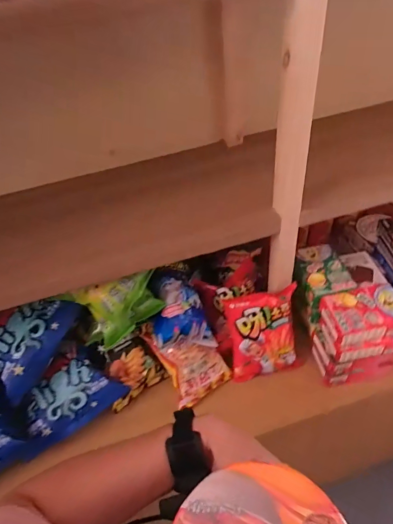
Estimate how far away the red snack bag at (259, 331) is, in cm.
74.8
